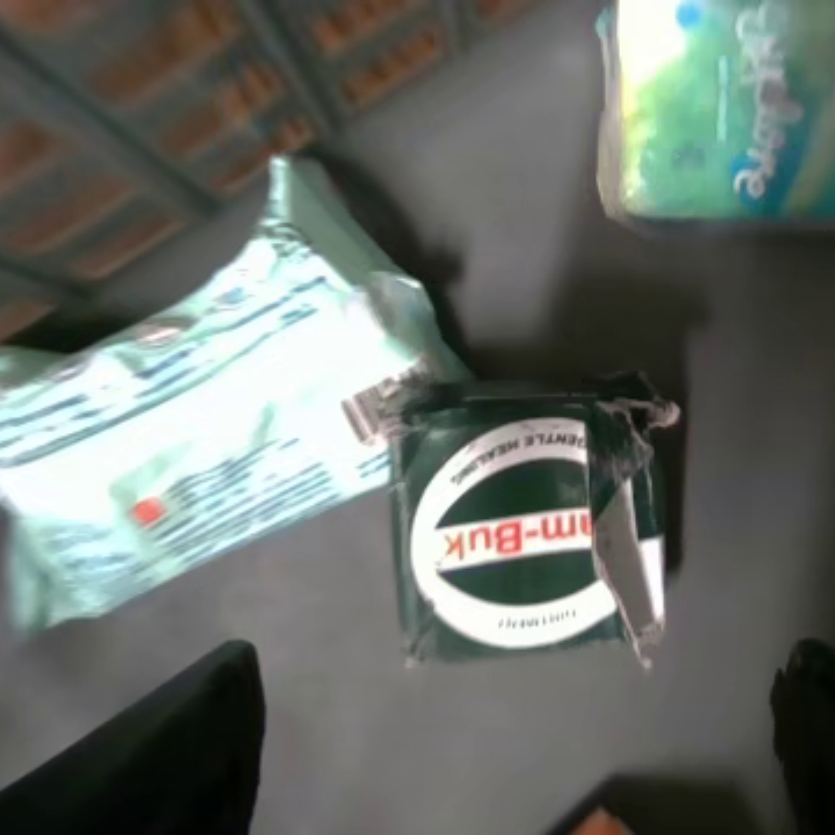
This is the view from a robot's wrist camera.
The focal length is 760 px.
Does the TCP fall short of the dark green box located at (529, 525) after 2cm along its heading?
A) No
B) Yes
B)
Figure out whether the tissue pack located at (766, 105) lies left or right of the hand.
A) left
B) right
B)
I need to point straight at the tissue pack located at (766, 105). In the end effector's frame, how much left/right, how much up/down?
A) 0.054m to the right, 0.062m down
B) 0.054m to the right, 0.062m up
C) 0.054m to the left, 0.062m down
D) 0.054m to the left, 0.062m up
B)
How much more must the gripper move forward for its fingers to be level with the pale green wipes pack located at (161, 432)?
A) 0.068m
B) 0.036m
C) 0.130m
A)
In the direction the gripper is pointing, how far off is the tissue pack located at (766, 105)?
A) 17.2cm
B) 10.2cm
B)
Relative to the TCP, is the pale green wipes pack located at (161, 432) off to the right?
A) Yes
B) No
B)
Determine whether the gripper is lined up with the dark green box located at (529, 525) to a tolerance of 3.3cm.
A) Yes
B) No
A)
